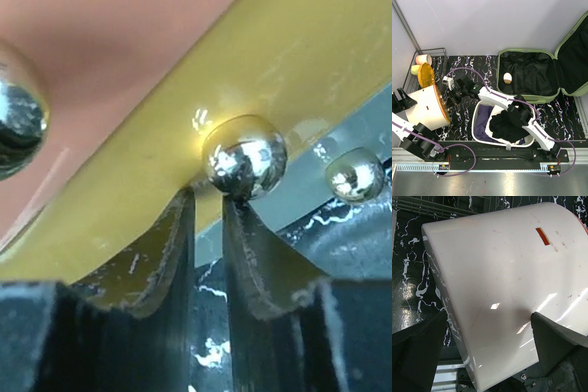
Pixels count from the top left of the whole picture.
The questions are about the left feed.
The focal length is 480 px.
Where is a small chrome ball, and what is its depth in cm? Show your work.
Position in the image: (244, 156)
Edge pixels: (215, 186), (273, 128)
Size in pixels = sqrt((273 - 215)^2 + (186 - 128)^2) = 82 px
Real size: about 2.2 cm
Depth = focal length * real size / size in pixels = 480 * 2.2 / 82 = 12.9 cm
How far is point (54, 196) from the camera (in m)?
0.12
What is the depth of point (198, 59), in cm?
9.8
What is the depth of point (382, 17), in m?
0.11
